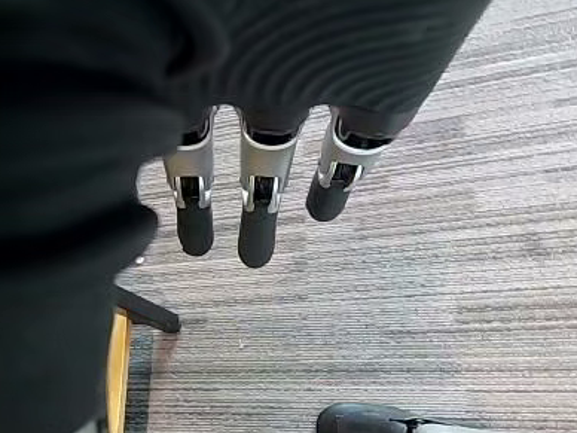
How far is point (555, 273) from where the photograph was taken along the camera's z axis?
1.779 ft

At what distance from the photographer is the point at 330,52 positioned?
0.219 feet

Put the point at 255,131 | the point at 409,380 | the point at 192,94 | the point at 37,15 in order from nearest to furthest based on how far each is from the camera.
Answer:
the point at 37,15 → the point at 192,94 → the point at 255,131 → the point at 409,380

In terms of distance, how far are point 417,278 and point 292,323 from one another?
0.161 meters

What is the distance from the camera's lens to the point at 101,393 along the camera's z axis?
0.057m

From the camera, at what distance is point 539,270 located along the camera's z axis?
1.792 feet

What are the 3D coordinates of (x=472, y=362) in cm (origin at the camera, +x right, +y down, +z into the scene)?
(20.4, 16.4, 52.2)

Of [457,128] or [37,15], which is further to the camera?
[457,128]

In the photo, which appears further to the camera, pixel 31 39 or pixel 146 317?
pixel 146 317

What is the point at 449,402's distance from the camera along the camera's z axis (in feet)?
1.675

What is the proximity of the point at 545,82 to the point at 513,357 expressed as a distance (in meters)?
0.345

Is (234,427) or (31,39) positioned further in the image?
(234,427)

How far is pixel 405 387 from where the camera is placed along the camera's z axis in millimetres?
524

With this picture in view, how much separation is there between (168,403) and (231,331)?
13.0 cm

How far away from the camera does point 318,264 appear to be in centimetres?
59.5

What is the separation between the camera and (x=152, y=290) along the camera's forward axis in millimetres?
628

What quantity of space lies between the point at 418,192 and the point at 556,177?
0.150 meters

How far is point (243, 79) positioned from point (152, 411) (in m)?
0.597

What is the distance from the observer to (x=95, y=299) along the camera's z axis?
0.170ft

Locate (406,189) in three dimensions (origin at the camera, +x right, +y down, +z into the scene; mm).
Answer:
(149, -33, 611)

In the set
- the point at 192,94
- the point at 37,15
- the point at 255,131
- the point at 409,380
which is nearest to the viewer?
the point at 37,15

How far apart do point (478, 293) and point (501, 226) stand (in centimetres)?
8.6

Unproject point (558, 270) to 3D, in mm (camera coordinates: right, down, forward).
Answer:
(297, 62, 543)
